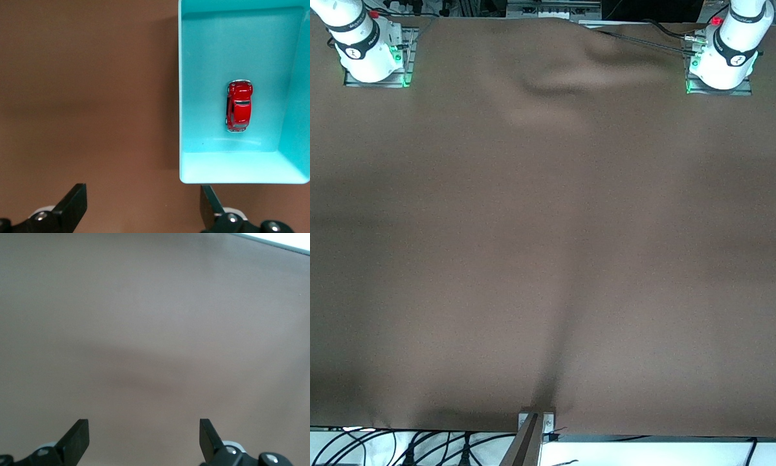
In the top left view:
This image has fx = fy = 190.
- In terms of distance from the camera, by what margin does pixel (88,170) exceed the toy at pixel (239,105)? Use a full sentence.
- Subtracting the depth of the toy at pixel (239,105) from that of pixel (88,170) gives 116 mm.
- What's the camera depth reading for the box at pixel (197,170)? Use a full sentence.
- The picture puts the box at pixel (197,170) at a depth of 400 mm.
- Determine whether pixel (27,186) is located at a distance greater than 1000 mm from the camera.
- No.
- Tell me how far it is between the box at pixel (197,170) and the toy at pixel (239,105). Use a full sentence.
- The 3D distance between the box at pixel (197,170) and the toy at pixel (239,105) comes to 157 mm.
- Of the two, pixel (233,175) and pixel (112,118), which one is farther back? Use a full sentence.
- In this photo, of pixel (233,175) and pixel (112,118), the more distant one is pixel (112,118).
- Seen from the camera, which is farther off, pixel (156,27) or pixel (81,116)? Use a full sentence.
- Of pixel (156,27) and pixel (81,116), the more distant from the viewpoint is pixel (81,116).
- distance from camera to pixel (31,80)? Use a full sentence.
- Pixel (31,80) lies at roughly 427 mm from the camera.
